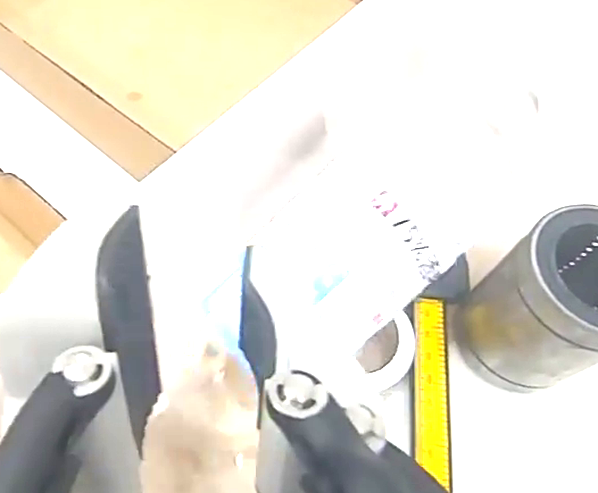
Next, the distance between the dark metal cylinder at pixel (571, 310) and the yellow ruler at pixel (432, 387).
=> roughly 7.1 cm
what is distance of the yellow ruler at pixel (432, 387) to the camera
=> roughly 24.2 cm
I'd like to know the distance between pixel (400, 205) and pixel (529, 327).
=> roughly 7.0 cm
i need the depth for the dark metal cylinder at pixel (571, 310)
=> roughly 19.1 cm
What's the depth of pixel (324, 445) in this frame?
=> roughly 8.7 cm
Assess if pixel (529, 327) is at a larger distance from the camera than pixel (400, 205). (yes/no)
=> yes
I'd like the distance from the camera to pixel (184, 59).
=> roughly 33.4 cm
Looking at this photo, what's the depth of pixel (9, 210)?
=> roughly 24.4 cm
